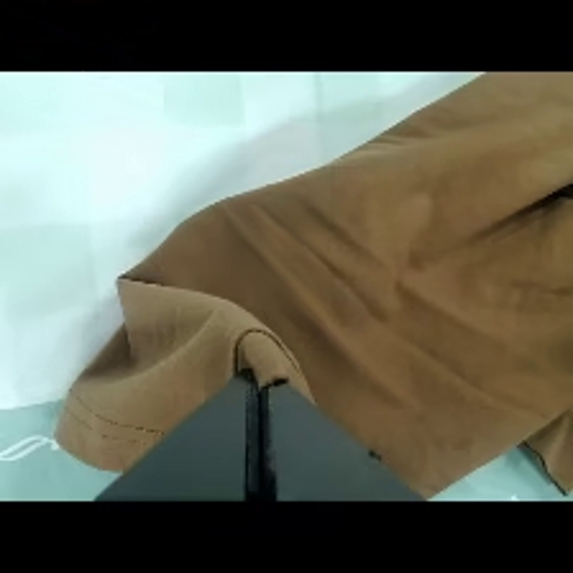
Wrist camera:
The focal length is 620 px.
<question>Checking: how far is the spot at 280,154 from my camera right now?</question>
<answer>The spot at 280,154 is at a depth of 30 cm.</answer>
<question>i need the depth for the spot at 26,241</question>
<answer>Looking through the camera, the spot at 26,241 is about 27 cm away.</answer>
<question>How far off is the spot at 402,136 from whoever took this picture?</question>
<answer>The picture puts the spot at 402,136 at a depth of 32 cm.</answer>
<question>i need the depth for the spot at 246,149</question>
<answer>From the lens, the spot at 246,149 is about 30 cm away.</answer>
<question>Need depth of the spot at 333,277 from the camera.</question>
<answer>Looking through the camera, the spot at 333,277 is about 31 cm away.</answer>
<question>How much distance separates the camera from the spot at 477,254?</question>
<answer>The scene depth at the spot at 477,254 is 33 cm.</answer>
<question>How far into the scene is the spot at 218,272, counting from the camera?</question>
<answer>Along the camera's viewing axis, the spot at 218,272 is 29 cm out.</answer>
